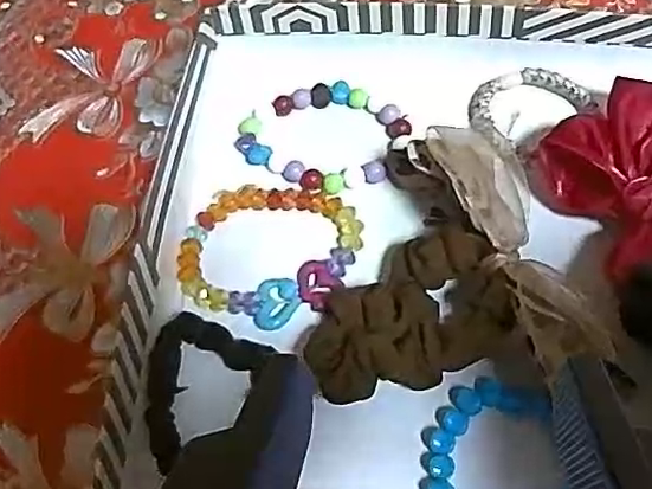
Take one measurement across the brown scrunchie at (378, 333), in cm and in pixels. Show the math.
Actual size ≈ 4.4 cm
Edges: (382, 278), (440, 380)
Size in the image = √((440 − 382)² + (380 − 278)²) = 117 px
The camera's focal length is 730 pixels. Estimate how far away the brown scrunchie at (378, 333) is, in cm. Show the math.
Distance = focal length × actual size ÷ size in the image = 730 × 4.4 ÷ 117 = 27.5 cm
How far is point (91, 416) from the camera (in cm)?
25.8
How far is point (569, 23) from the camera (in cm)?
33.2
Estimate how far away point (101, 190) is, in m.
0.32
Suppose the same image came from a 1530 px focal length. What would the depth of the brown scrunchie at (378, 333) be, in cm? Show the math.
Distance = focal length × actual size ÷ size in the image = 1530 × 4.4 ÷ 117 = 57.5 cm
